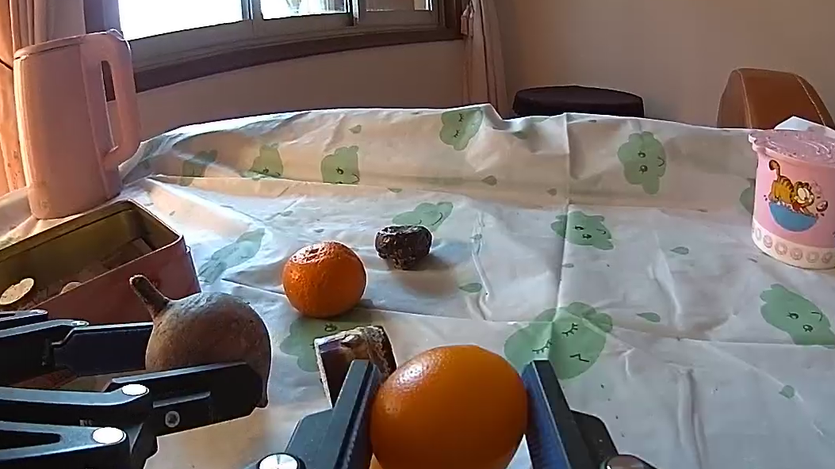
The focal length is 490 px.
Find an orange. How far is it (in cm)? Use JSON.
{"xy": [323, 278], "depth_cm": 25.3}
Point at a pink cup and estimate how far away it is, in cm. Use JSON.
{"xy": [808, 189], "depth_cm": 26.3}
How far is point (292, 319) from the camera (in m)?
0.262
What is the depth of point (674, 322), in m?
0.241
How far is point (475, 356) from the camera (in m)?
0.107
